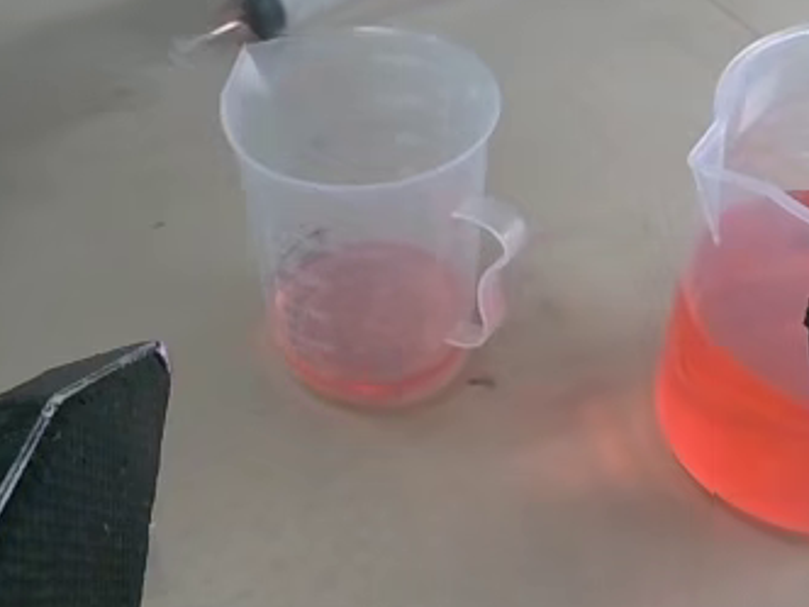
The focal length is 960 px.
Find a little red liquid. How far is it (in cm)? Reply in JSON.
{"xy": [366, 313], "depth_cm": 25.9}
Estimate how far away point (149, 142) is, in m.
0.37
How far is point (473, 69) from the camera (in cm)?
26.3
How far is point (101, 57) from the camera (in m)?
0.41
